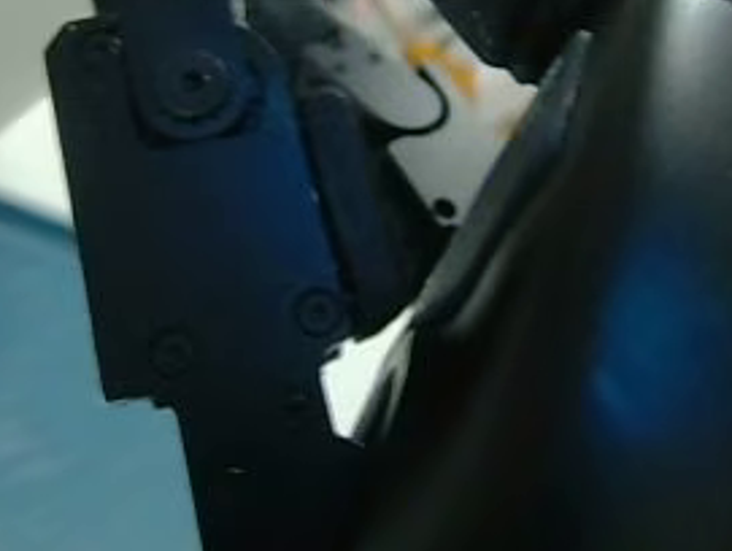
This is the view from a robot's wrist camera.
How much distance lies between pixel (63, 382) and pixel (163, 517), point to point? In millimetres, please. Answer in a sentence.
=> Taking depth into account, pixel (63, 382) and pixel (163, 517) are 59mm apart.
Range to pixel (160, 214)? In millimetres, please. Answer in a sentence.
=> Measured from the camera, pixel (160, 214) is 74mm away.
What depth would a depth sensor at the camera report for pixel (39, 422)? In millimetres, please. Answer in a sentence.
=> The distance between the lens and pixel (39, 422) is 272mm.
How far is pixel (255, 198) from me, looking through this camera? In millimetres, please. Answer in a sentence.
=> From where the picture was taken, pixel (255, 198) is about 74mm away.
